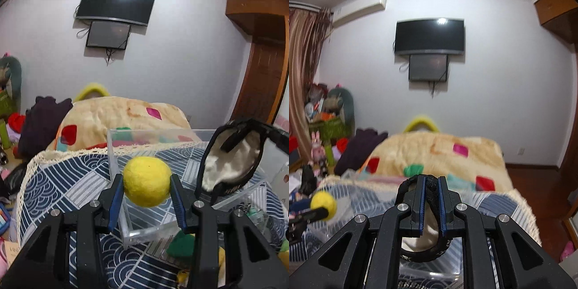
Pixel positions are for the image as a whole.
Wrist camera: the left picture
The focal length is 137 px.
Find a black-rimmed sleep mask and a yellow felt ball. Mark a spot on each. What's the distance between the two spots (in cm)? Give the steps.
Black-rimmed sleep mask: at (229, 160), depth ~ 17.8 cm
Yellow felt ball: at (146, 181), depth ~ 10.7 cm
Gap in the image plane ~ 12.4 cm
Depth gap = 17.8 - 10.7 = 7.1 cm
Straight-line distance = sqrt(gap in the image plane**2 + depth gap**2) = sqrt(12.4**2 + 7.1**2) = 14.3 cm
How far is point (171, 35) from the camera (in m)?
1.157
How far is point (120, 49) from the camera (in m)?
1.090
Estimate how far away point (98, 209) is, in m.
0.072
